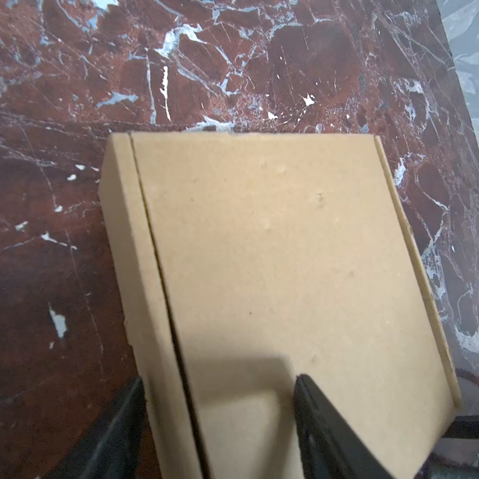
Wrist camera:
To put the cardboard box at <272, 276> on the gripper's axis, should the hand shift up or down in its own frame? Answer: It's up in the gripper's frame.
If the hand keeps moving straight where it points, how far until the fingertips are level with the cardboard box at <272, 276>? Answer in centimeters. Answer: Still 2.2 centimeters.
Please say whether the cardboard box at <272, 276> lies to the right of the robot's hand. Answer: yep
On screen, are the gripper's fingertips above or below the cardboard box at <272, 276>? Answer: In the picture, the gripper's fingertips are below the cardboard box at <272, 276>.
